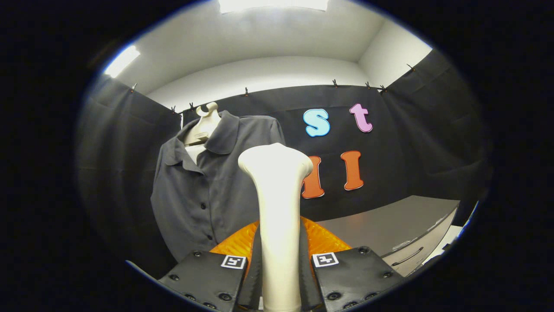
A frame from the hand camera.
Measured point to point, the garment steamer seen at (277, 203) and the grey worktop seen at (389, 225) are 0.44 m apart.
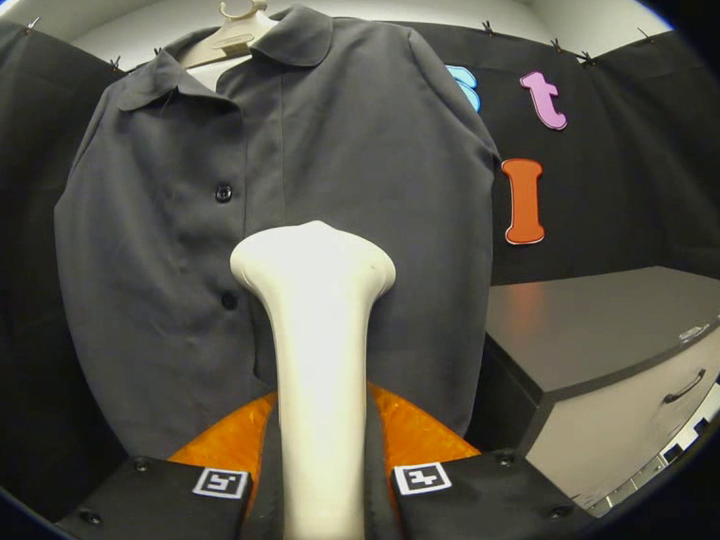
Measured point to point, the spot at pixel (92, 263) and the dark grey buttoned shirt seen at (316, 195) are 0.23 m apart.
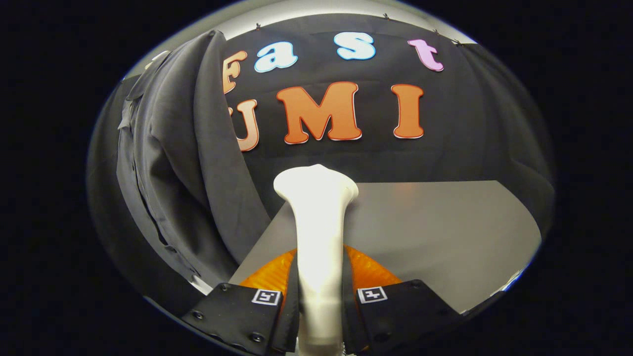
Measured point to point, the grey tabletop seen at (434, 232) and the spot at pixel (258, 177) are 0.82 m apart.
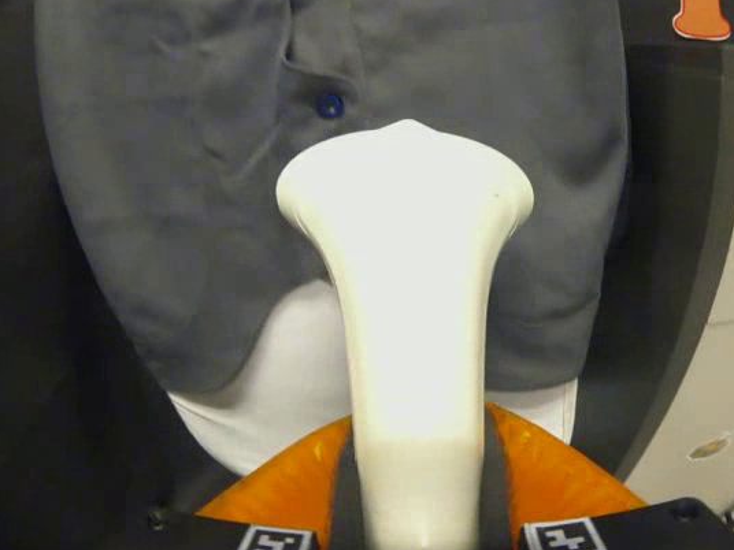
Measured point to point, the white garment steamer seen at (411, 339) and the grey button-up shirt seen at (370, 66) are 0.18 m apart.
